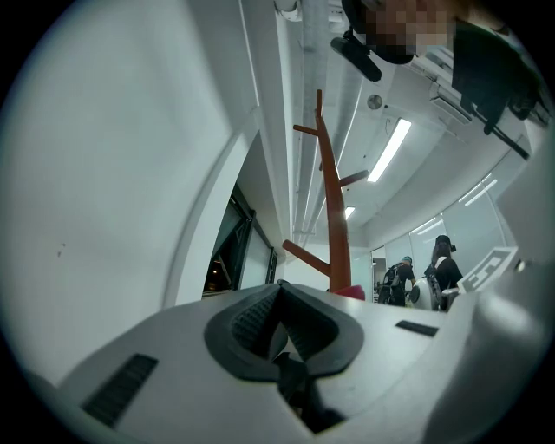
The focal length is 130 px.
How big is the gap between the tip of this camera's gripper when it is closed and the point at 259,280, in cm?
241.9

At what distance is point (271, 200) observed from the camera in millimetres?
1215

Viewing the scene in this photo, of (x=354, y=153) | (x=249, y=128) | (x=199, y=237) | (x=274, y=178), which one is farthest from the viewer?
(x=354, y=153)

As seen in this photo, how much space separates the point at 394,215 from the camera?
3036 mm

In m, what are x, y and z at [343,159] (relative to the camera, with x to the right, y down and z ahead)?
(1.295, -1.195, 2.239)

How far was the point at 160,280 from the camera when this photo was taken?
201mm

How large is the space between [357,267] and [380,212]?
7.144 feet

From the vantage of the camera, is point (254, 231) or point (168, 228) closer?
point (168, 228)

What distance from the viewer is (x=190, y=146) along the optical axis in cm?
25.0

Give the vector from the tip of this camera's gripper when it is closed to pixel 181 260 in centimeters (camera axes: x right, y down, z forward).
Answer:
(-21.3, 3.3, 12.9)

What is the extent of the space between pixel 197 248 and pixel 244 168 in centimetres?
74.4

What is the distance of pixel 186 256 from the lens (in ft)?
0.80

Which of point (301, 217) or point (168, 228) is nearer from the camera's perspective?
point (168, 228)

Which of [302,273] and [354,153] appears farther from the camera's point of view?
[302,273]

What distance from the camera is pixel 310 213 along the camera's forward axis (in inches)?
81.95

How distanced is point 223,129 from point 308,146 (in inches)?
25.65

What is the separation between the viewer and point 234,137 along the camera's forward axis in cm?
41.8

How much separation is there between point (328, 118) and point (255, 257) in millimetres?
2319

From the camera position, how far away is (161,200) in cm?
20.4

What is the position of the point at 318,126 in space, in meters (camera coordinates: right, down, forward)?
(0.132, -0.300, 0.351)

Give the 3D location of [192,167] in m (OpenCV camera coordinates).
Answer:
(-0.205, -0.128, 0.271)

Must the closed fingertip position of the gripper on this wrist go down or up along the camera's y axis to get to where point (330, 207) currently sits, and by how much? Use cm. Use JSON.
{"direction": "up", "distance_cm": 7.6}

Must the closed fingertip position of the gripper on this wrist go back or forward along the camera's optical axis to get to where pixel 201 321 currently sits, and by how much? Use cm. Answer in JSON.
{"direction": "back", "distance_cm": 6.3}

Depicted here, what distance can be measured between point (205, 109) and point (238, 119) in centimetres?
21.1

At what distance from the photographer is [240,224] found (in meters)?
1.35

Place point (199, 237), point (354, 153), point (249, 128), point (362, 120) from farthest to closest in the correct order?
point (354, 153) → point (362, 120) → point (249, 128) → point (199, 237)

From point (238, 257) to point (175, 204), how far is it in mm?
1057
